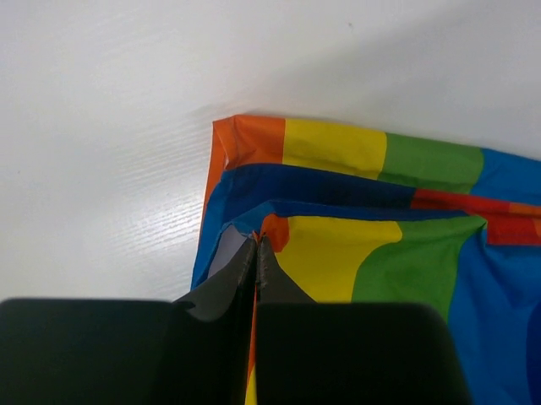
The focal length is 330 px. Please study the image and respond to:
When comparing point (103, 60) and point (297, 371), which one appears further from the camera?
point (103, 60)

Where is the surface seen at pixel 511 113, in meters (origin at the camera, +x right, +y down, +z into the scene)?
(0.172, -0.067, 0.233)

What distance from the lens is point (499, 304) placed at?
9.68 inches

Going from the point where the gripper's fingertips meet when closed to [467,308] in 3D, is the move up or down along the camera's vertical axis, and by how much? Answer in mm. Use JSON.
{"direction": "down", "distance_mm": 60}

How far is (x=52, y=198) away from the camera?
25.5cm

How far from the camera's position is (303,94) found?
0.237 meters

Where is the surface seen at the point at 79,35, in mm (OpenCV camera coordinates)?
(-139, -125, 237)

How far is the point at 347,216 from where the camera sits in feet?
0.772

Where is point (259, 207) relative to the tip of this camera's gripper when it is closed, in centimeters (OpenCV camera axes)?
(-0.2, -1.7, 8.4)

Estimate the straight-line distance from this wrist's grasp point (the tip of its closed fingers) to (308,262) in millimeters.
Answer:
96

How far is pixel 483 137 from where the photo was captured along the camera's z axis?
9.32 inches

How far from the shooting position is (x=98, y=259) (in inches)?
10.28

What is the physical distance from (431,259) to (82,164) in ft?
0.892

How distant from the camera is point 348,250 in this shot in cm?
23.9

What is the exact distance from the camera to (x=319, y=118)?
0.239 meters

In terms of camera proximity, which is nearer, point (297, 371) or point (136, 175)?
point (297, 371)

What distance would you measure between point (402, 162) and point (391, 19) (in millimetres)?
100

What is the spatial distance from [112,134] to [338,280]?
19.9cm

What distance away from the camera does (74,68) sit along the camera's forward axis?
9.47 inches

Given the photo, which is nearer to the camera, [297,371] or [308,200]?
[297,371]

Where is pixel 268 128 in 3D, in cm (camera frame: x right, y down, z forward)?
(-0.2, -5.5, 23.1)

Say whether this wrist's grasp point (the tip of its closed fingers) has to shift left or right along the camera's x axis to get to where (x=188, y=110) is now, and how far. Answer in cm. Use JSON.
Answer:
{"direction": "left", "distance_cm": 5.4}

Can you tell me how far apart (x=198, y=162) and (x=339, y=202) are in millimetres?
110

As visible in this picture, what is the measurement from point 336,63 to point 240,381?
222mm

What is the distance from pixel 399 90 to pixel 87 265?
272 millimetres
